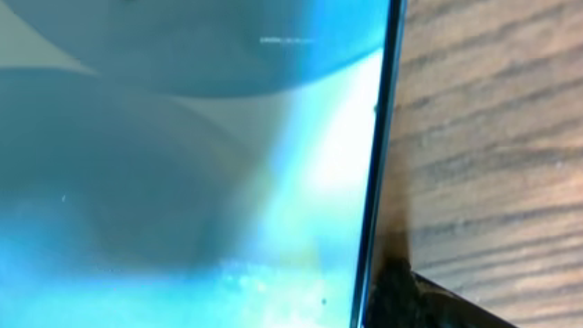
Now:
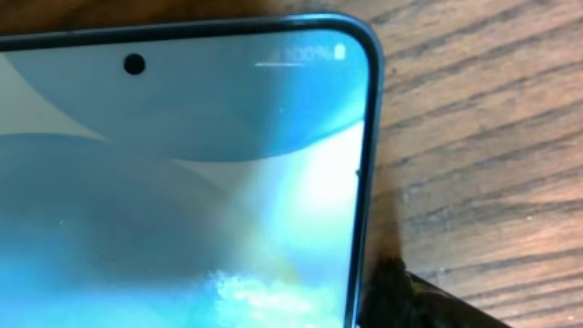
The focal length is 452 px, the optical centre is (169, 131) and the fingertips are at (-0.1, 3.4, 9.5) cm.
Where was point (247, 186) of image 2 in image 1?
[255, 126]
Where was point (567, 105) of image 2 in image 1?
out of view
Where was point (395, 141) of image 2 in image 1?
[415, 79]
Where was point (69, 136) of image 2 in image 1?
[58, 70]
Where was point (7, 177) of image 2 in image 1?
out of view
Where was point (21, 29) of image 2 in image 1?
out of view
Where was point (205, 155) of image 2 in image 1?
[208, 91]
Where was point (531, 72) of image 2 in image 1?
out of view
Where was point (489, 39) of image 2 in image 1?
out of view
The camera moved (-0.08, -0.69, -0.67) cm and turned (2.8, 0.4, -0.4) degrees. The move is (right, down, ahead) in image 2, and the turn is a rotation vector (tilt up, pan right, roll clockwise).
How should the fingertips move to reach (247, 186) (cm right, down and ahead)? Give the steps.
Match in image 1: (255, 126)
Lens distortion: small
With the camera's turn undone = (255, 126) rotated by (-2.8, -0.4, 0.4) degrees = (252, 149)
Parallax in y = 149 - 186 = -37 px
Pixels from centre = 149 - 131 = 18 px
Depth = (focal length * move down - pixels from centre * move ahead) / parallax = (452 * (-0.69) - 18 * (-0.67)) / (-37) = (-311.88 - (-12.06)) / (-37) = -299.82 / (-37) = 8.1 cm
Right of the camera = (x - centre x) * depth / focal length = (247 - 169) * 8.1 / 452 = 1.4 cm
Down from the camera = (y - centre y) * depth / focal length = (186 - 131) * 8.1 / 452 = 1.0 cm
Offset = (right, down, depth) - fingertips = (1.4, 1.0, 8.1) - (-0.1, 3.4, 9.5) = (1.5, -2.4, -1.4) cm
Would closing now pinch that exact spot? no
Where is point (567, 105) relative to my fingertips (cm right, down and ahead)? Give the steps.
Match in image 1: out of view, so can't triangulate
Depth ~ 8.0 cm
Right of the camera = (x - centre x) * depth / focal length = (567 - 169) * 8.0 / 452 = 7.0 cm
Down from the camera = (y - centre y) * depth / focal length = (105 - 131) * 8.0 / 452 = -0.5 cm
Offset = (right, down, depth) - fingertips = (7.0, -0.5, 8.0) - (-0.1, 3.4, 9.5) = (7.1, -3.9, -1.5) cm
Would closing now pinch that exact spot? no
